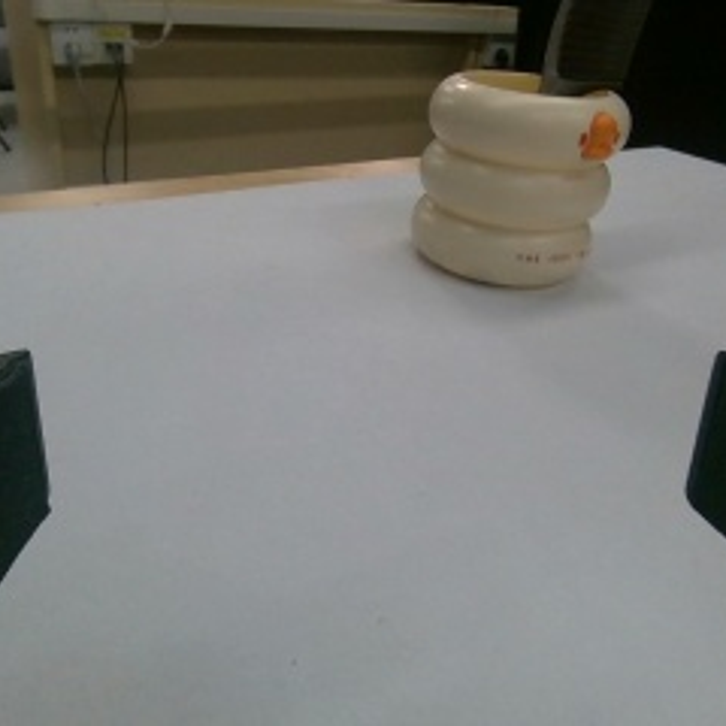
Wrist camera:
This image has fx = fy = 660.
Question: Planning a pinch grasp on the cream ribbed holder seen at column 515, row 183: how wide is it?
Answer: The cream ribbed holder seen at column 515, row 183: about 0.097 metres.

